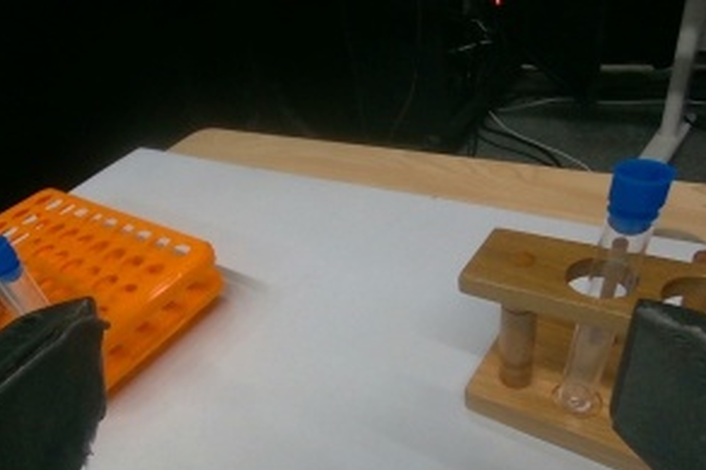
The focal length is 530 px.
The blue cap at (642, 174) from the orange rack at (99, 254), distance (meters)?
0.317 m
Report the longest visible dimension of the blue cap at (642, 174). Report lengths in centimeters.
2.2 cm
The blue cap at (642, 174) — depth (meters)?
0.156 m
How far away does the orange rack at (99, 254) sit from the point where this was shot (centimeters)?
36.1 cm
